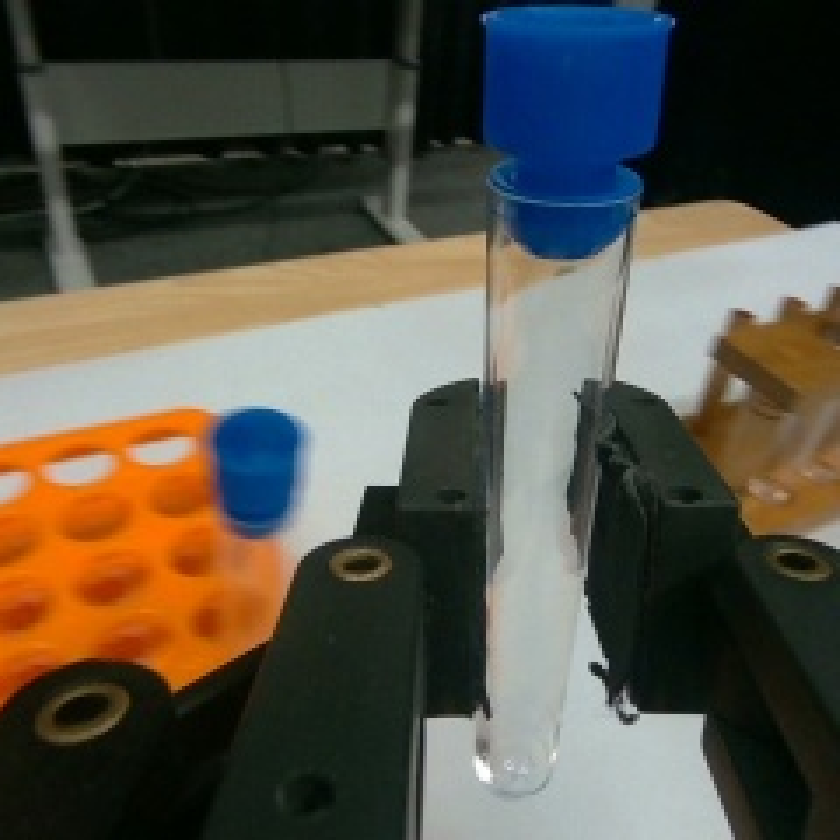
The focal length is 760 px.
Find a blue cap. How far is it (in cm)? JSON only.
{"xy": [257, 435], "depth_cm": 12.8}
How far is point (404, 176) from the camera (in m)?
1.817
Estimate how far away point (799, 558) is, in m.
0.068
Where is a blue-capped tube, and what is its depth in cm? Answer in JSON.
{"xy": [572, 71], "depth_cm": 5.4}
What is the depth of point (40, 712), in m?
0.056
